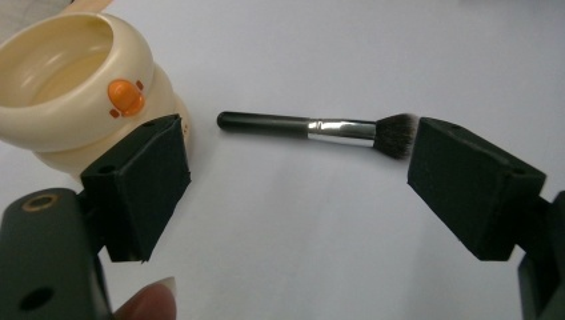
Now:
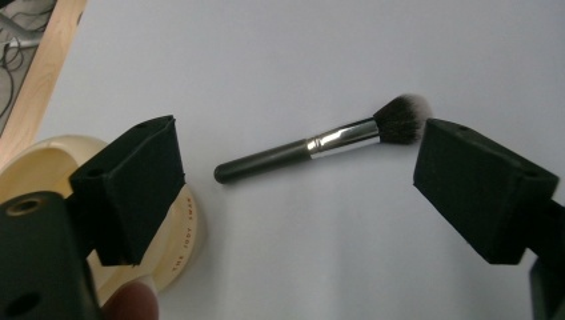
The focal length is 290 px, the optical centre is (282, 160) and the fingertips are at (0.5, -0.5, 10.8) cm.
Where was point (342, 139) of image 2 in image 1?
[341, 131]
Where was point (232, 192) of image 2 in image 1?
[226, 139]
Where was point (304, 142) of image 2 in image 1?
[307, 119]
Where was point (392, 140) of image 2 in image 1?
[383, 149]
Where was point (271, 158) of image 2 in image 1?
[272, 122]
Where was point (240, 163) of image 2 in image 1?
[244, 116]
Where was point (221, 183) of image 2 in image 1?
[221, 127]
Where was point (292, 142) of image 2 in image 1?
[296, 116]
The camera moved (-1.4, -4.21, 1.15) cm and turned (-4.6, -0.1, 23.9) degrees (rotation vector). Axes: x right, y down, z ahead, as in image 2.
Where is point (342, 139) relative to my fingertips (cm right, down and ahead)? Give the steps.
In image 1: (341, 131)
Lens distortion: small
Without the rotation = (341, 131) rotated by (4.6, 0.1, -23.9) degrees = (320, 86)
Disparity in y = 86 - 139 = -53 px
Pixels from centre = 86 - 160 = -74 px
Depth = (focal length · move down - pixels from centre · move ahead) / disparity = (290 · (-4.21) - (-74) · 1.15) / (-53) = (-1220.9 - (-85.1)) / (-53) = -1135.8 / (-53) = 21.4 cm
Right of the camera = (x - centre x) · depth / focal length = (342 - 282) · 21.4 / 290 = 4.4 cm
Down from the camera = (y - centre y) · depth / focal length = (139 - 160) · 21.4 / 290 = -1.5 cm
Offset = (right, down, depth) - fingertips = (4.4, -1.5, 21.4) - (0.5, -0.5, 10.8) = (3.9, -1.0, 10.6) cm
Would closing now pinch that exact spot? no
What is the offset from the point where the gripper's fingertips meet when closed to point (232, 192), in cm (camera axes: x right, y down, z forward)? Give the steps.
In image 1: (226, 139)
Lens distortion: small
Without the rotation = (226, 139) rotated by (4.6, 0.1, -23.9) degrees = (218, 141)
Disparity in y = 141 - 192 = -51 px
Pixels from centre = 141 - 160 = -19 px
Depth = (focal length · move down - pixels from centre · move ahead) / disparity = (290 · (-4.21) - (-19) · 1.15) / (-51) = (-1220.9 - (-21.85)) / (-51) = -1199.05 / (-51) = 23.5 cm
Right of the camera = (x - centre x) · depth / focal length = (232 - 282) · 23.5 / 290 = -4.1 cm
Down from the camera = (y - centre y) · depth / focal length = (192 - 160) · 23.5 / 290 = 2.6 cm
Offset = (right, down, depth) - fingertips = (-4.1, 2.6, 23.5) - (0.5, -0.5, 10.8) = (-4.6, 3.1, 12.7) cm
Would closing now pinch that exact spot? no
